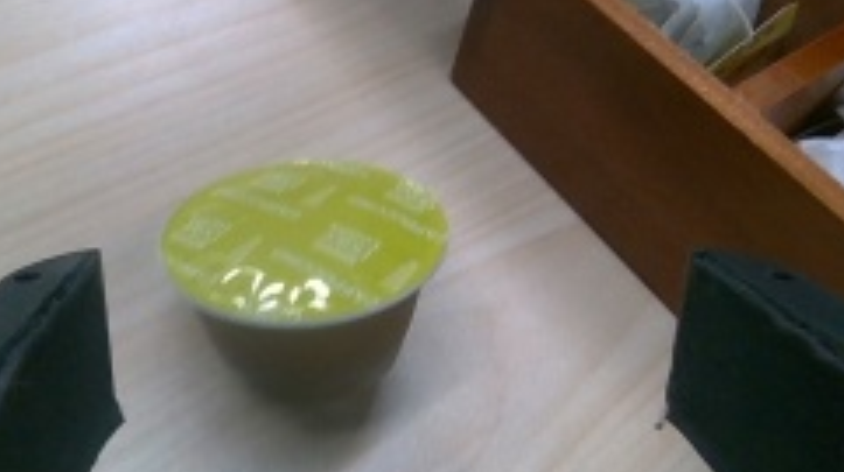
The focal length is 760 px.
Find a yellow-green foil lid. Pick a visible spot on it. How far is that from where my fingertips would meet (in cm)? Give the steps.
Where the fingertips would meet: pixel (380, 295), depth ≈ 11.4 cm
Yellow-green foil lid: pixel (306, 239), depth ≈ 13.8 cm
Ahead = object depth - fingertip depth = 13.8 - 11.4 = 2.4 cm
Right of the fingertips ≈ -1.1 cm
Down from the fingertips ≈ -0.8 cm
Straight-line distance = √(ahead² + right² + down²) = √(2.4² + (-1.1)² + (-0.8)²) = 2.8 cm
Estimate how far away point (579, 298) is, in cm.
17.9
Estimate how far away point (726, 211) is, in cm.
15.2
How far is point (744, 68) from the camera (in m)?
0.181
